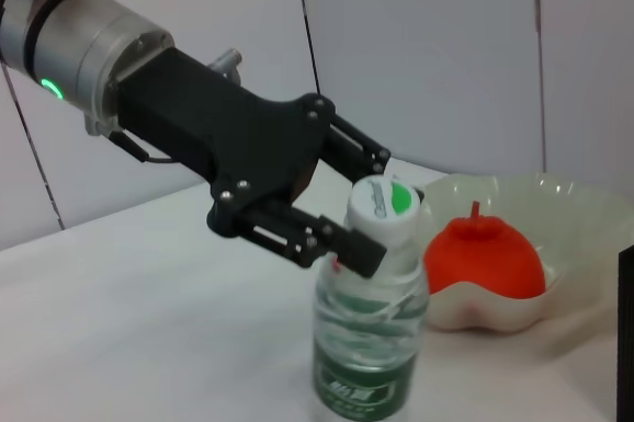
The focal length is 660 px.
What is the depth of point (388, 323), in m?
0.336
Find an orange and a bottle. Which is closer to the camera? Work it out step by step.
Orange: pixel (480, 260), depth ≈ 47.1 cm
Bottle: pixel (370, 346), depth ≈ 34.5 cm
Depths: 34.5 < 47.1
Closer to the camera: bottle
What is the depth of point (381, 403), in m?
0.364
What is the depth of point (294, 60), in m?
0.945
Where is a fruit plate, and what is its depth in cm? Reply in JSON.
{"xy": [524, 197], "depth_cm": 58.6}
